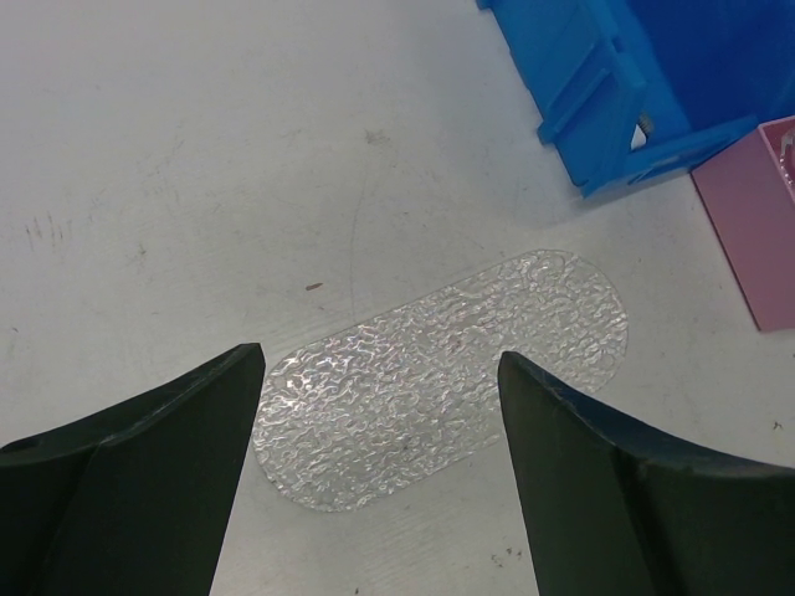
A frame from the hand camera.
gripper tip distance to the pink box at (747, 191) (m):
0.362
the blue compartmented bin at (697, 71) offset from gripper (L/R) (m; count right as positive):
+0.242
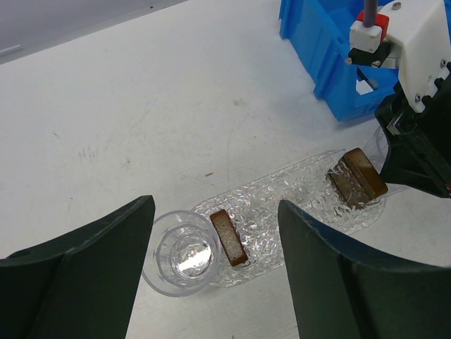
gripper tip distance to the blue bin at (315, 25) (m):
0.339
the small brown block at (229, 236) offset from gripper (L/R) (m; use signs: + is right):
+0.010
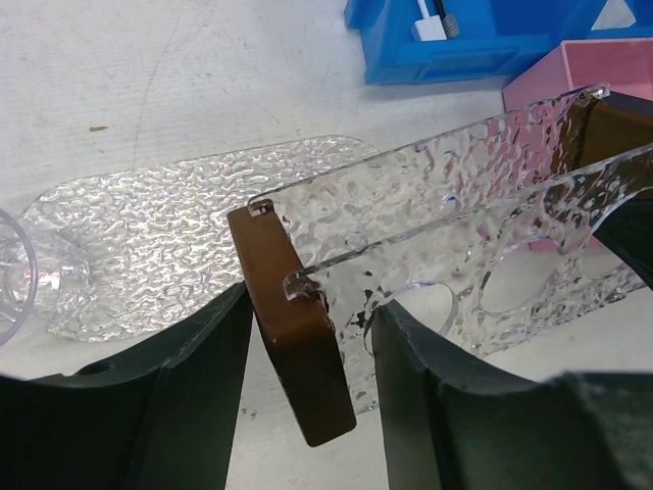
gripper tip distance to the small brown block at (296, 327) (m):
0.040
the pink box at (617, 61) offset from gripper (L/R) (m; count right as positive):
+0.241
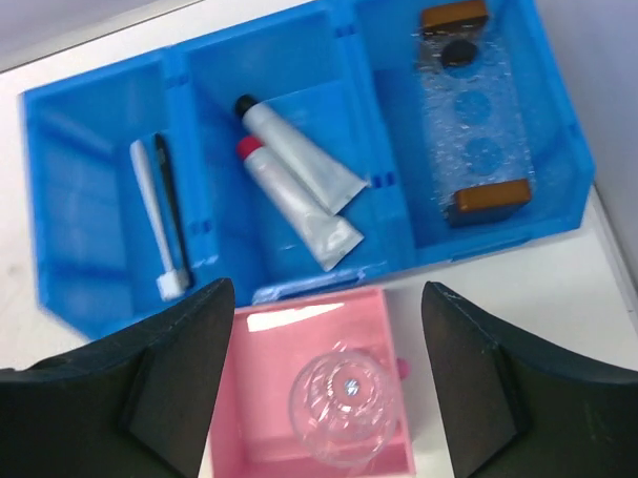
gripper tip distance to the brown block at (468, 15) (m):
0.322
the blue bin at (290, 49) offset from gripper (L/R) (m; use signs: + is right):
-0.038
